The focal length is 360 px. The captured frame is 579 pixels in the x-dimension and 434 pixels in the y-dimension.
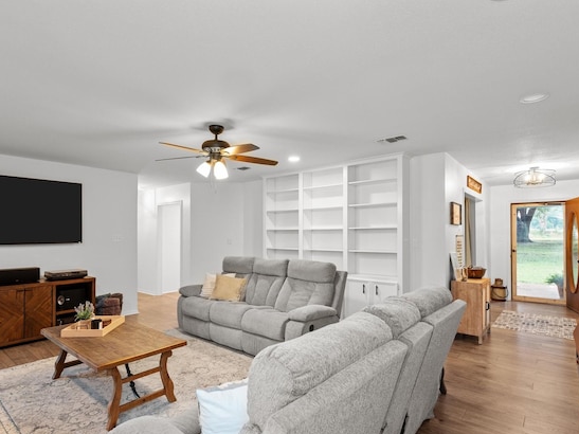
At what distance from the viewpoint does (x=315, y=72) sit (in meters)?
2.30

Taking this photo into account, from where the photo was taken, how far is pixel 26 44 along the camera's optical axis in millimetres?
1877

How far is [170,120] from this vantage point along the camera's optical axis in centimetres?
316

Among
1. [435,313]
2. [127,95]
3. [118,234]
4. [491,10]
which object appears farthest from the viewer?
[118,234]

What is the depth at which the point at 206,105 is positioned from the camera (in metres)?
2.83

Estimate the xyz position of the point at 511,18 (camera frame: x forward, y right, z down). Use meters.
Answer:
(1.75, 1.05, -0.94)

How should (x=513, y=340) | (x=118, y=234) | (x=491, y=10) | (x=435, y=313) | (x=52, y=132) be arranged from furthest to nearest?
1. (x=118, y=234)
2. (x=513, y=340)
3. (x=52, y=132)
4. (x=435, y=313)
5. (x=491, y=10)

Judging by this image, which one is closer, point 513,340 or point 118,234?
point 513,340

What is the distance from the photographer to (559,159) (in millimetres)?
5028

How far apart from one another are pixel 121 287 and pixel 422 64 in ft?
17.5

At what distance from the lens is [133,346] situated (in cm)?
271

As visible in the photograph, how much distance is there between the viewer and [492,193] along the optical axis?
7758 millimetres

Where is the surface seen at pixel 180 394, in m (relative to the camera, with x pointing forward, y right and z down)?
(2.92, -0.92, 1.48)

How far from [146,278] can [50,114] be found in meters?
5.34

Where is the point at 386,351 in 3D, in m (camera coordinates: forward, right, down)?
(1.50, 0.40, 0.56)

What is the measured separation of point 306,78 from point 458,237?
4.01 meters

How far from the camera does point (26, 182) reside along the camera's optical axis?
4555 mm

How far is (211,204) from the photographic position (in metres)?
7.14

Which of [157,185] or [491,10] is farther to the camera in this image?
[157,185]

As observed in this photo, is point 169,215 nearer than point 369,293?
No

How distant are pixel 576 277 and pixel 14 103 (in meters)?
8.40

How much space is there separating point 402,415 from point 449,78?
2093 millimetres

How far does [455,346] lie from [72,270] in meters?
5.16
